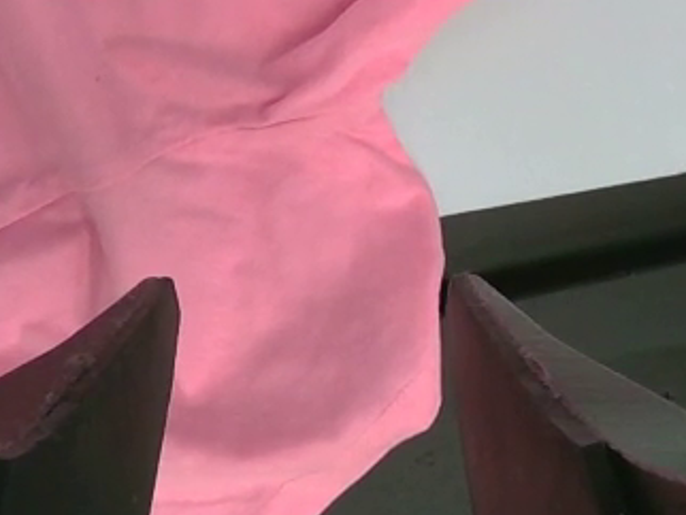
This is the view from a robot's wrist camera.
Input: Distance of pixel (x=373, y=324) from the lens, in centimeters? Number only.
Output: 30.7
Input: Distance of pixel (x=410, y=128) from the lens, in centimeters? Number only.
Output: 30.4
Input: Distance of pixel (x=616, y=296) from the lens, in centimeters? Number only.
Output: 34.0
Input: Distance of pixel (x=62, y=447) from the lens, in centimeters? Number only.
Output: 8.8
Input: Distance of pixel (x=414, y=316) from the lens, in centimeters? Number only.
Output: 30.9
Input: Distance of pixel (x=586, y=56) from the lens, in centimeters? Number only.
Output: 31.6
Input: Find out if pixel (x=516, y=471) is farther than 30 cm from the camera
Output: No
Input: Quick check: how far is pixel (x=410, y=128) from pixel (x=373, y=324), in centimeters? Number only.
Output: 7.2
